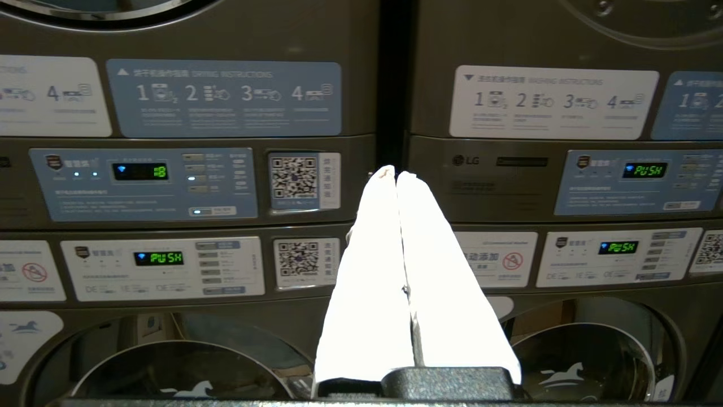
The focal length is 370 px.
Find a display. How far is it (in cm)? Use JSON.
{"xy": [136, 171], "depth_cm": 48.7}
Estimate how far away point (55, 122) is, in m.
0.456
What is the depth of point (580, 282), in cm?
62.1
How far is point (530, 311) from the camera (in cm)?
64.2
